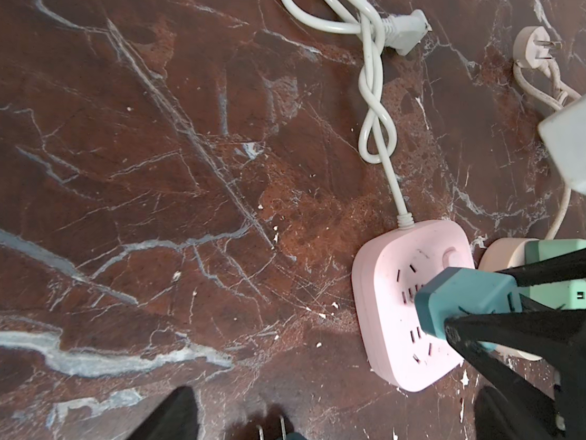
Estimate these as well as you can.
Quick one: in the hand's frame, is the plug at (405,27) up or down from the tool line, and how far (centimetres)? Round it. Answer in JSON. Count down as positive.
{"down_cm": -8}

Which direction and how far sideways to align the fingertips with the plug at (405,27) (centimetres)? Round it. Answer in JSON. Count right as positive.
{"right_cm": 5}

On which side, left or right, of the fingers is the pink power strip? Answer in JSON.
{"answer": "right"}

With 40 cm more along my pointing direction, would I still be short of the plug at (405,27)? Answer in JSON.
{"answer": false}

Does the TCP fall short of the pink power strip after 5.5 cm along its heading? Answer in JSON.
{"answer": true}

